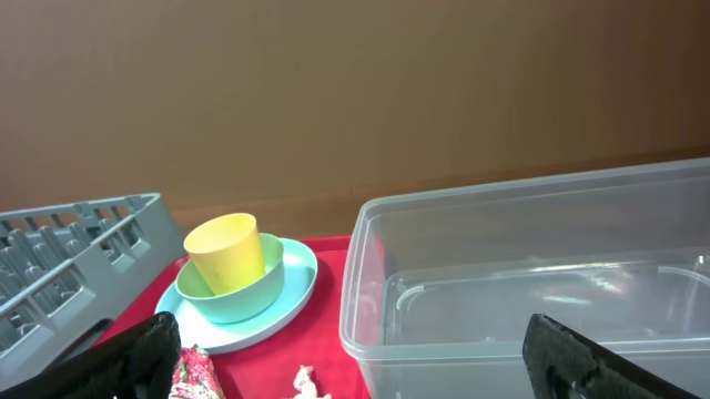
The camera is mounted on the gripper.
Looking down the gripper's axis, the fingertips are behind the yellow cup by 23.1 cm.
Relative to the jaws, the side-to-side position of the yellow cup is 12.8 cm left.
